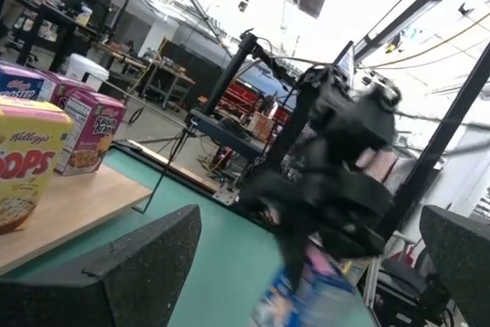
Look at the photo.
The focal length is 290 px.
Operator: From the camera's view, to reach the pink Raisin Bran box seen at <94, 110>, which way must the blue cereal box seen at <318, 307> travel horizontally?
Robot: Left
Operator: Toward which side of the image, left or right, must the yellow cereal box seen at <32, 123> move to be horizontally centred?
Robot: Right
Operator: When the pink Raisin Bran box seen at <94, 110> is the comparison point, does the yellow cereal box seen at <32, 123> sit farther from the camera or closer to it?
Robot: Closer
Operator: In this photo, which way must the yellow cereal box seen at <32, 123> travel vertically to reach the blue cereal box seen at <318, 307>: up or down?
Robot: Down
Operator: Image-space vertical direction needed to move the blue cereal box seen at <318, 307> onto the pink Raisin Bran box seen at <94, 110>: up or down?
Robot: Up
